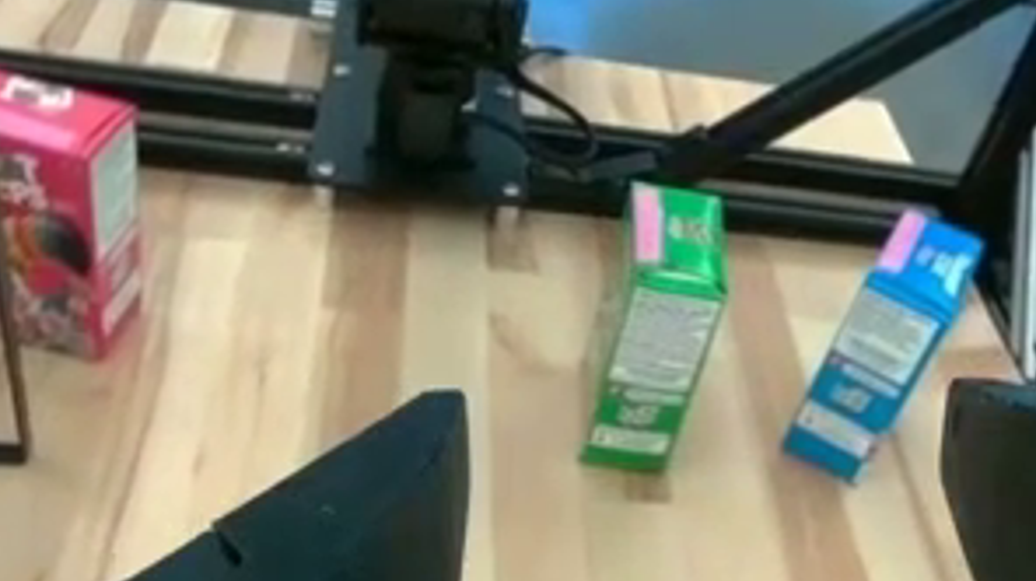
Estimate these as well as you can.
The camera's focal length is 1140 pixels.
Q: To centre the blue box @ x=911, y=299 in a zoomed-in view, which direction should the image itself be dragged, right or left?
A) left
B) right
A: A) left
Q: Which vertical line of a 3x3 composition grid lies farther from the blue box @ x=911, y=299: left or right?
A) left
B) right
A: A) left
